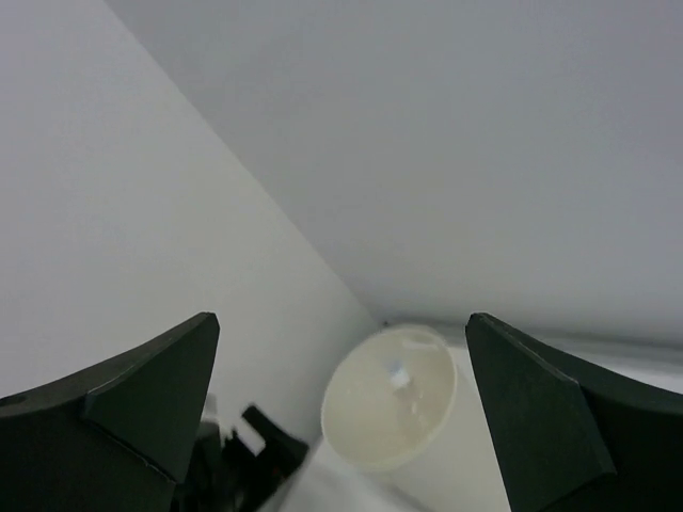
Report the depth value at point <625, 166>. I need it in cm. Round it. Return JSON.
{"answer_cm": 45}

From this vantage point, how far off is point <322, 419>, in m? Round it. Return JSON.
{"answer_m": 0.54}

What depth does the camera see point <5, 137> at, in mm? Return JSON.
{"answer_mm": 607}

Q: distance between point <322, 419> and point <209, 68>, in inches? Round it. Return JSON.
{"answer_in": 23}

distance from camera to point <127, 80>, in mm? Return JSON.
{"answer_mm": 717}

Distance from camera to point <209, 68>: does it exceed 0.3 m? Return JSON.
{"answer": true}

